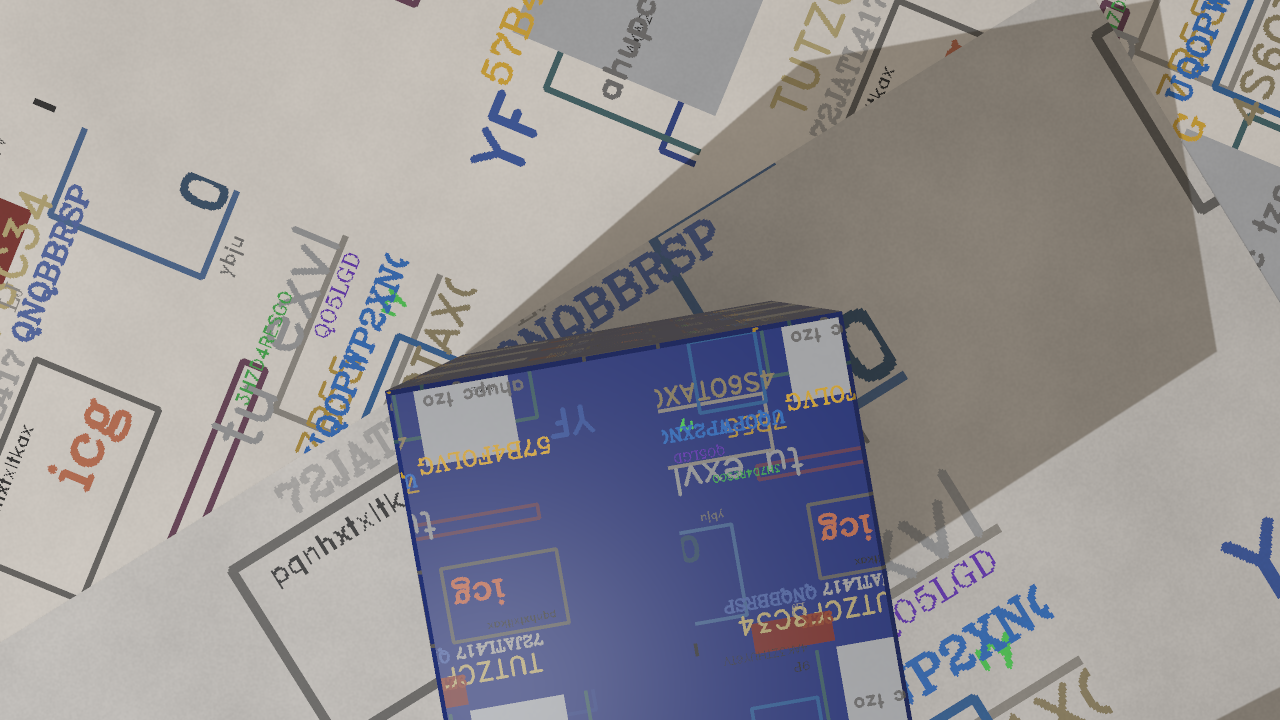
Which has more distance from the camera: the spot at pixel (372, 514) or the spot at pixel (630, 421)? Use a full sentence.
Between the spot at pixel (630, 421) and the spot at pixel (372, 514), the object deeper in the scene is the spot at pixel (372, 514).
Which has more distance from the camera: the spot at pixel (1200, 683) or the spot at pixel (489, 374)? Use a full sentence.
Between the spot at pixel (489, 374) and the spot at pixel (1200, 683), the object deeper in the scene is the spot at pixel (1200, 683).
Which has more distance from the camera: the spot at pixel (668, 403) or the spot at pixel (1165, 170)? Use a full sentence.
Between the spot at pixel (1165, 170) and the spot at pixel (668, 403), the object deeper in the scene is the spot at pixel (1165, 170).
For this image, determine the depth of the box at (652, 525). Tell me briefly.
The camera depth at the box at (652, 525) is 38.5 cm.
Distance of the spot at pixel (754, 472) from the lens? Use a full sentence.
The photo places the spot at pixel (754, 472) at a depth of 38.5 cm.
